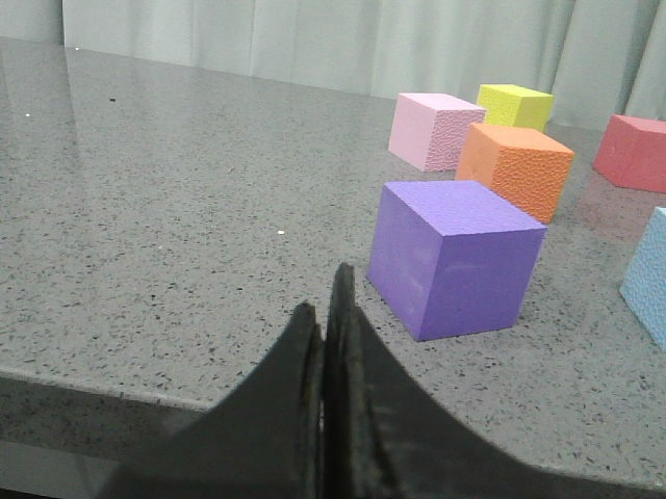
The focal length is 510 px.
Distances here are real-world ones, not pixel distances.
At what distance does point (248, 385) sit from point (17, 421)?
0.558ft

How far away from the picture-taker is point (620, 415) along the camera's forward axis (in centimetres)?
22.2

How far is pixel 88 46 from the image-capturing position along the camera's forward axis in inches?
31.01

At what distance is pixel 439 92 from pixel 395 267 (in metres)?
0.561

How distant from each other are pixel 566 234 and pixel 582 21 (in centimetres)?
43.8

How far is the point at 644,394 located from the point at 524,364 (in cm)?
5.4

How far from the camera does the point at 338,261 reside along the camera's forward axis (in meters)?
0.309

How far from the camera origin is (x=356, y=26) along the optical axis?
0.737 meters

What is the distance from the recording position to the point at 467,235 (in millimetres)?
229

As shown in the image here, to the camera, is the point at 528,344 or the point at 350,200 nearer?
the point at 528,344

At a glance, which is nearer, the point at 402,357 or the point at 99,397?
the point at 99,397

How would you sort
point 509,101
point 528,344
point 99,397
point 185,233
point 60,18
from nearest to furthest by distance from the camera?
1. point 99,397
2. point 528,344
3. point 185,233
4. point 509,101
5. point 60,18

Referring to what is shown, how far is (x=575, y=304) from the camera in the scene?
0.988 ft

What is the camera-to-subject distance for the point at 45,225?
303mm

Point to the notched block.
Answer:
(651, 276)

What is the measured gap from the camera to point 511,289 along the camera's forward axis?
256 mm

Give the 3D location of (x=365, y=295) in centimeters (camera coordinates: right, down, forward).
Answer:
(1.7, 3.8, 27.9)

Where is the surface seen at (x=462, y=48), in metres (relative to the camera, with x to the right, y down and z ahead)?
(0.184, -0.255, 0.733)

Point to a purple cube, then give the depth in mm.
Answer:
(455, 256), 231 mm
